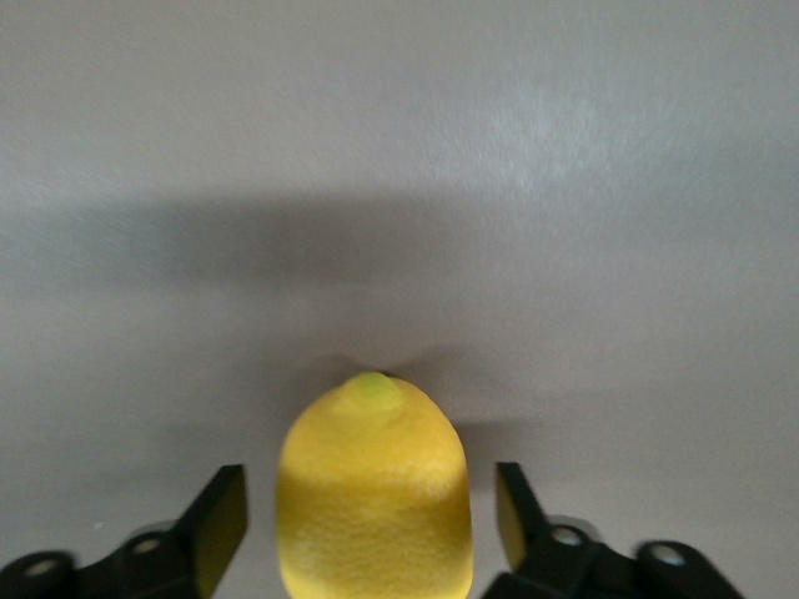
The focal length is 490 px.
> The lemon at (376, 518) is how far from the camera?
4.9 inches
